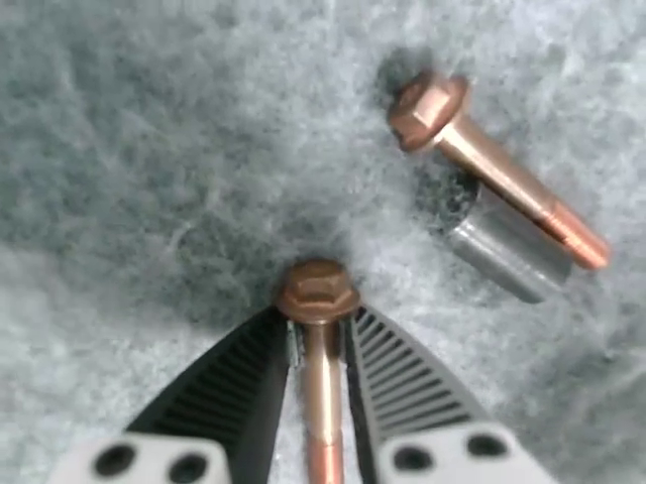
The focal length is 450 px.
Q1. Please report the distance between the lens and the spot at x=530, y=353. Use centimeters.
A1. Approx. 13.8 centimeters

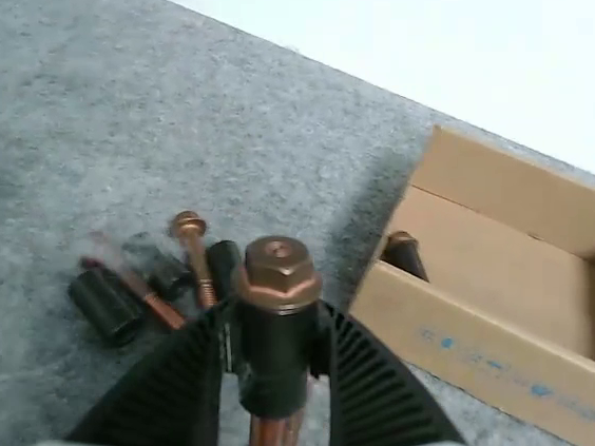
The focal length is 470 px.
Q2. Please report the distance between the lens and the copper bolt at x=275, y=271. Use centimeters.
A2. Approx. 9.6 centimeters

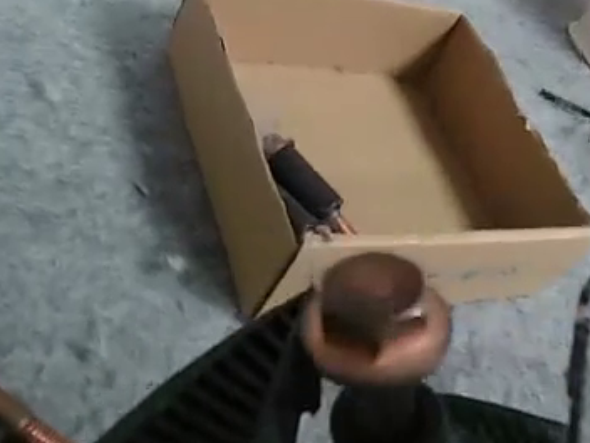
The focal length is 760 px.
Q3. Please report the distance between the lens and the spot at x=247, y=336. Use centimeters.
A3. Approx. 12.1 centimeters

